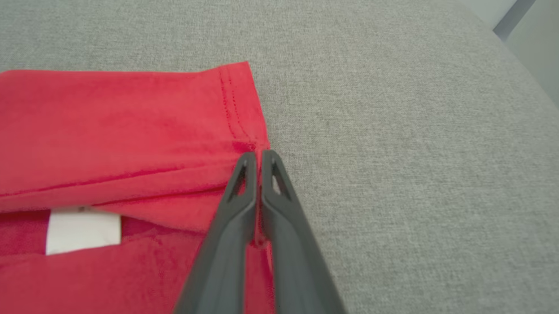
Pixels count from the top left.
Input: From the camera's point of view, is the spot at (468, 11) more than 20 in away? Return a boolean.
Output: false
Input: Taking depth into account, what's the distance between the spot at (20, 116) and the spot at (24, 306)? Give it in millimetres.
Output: 79 mm
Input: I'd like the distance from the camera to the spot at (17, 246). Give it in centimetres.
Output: 9.8 cm
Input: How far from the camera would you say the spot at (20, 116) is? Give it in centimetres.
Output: 11.0 cm
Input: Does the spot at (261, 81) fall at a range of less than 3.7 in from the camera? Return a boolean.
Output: false
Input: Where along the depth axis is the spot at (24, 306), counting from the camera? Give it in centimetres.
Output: 8.9 cm
